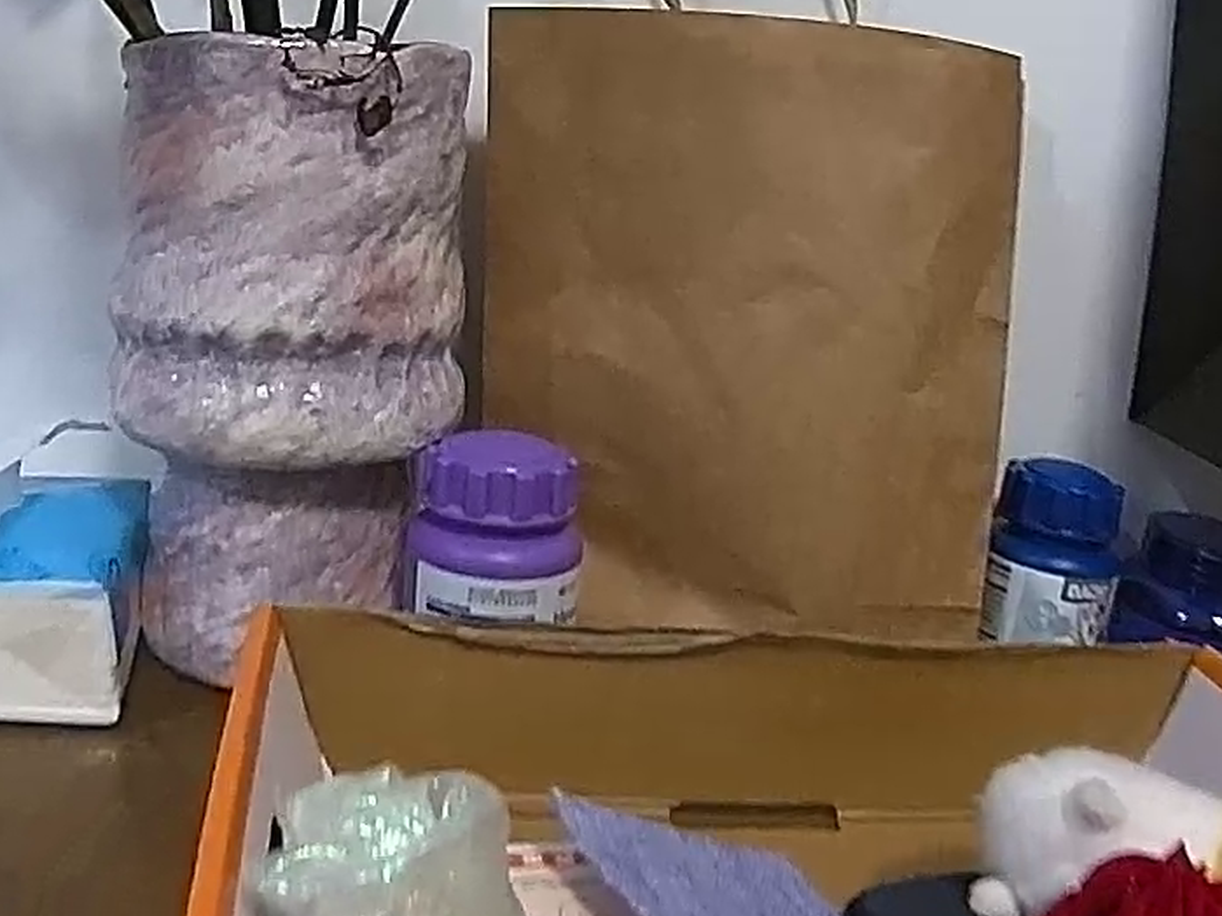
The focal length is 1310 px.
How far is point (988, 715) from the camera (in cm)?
41.6
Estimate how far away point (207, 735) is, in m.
0.454
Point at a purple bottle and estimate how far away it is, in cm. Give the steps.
Pixel: (488, 549)
Opposite edges: (413, 521), (575, 530)
Apparent size = sqrt((575 - 413)**2 + (530 - 521)**2) = 162 px
Actual size ~ 5.6 cm
Distance from the camera = focal length * actual size / apparent size = 1310 * 5.6 / 162 = 45.3 cm
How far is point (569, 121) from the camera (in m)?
0.451
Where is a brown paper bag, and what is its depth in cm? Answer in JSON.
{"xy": [750, 233], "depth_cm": 44.3}
